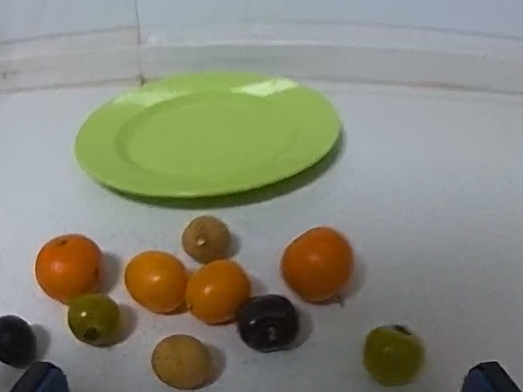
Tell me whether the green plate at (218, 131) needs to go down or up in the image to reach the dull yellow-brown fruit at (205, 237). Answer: Down.
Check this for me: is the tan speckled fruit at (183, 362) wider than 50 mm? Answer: Nope.
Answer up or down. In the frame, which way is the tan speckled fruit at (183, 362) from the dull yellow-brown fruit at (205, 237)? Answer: Down.
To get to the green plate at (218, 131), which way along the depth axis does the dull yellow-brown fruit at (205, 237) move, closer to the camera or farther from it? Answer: Farther.
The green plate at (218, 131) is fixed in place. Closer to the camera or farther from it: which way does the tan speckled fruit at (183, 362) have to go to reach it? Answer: Farther.
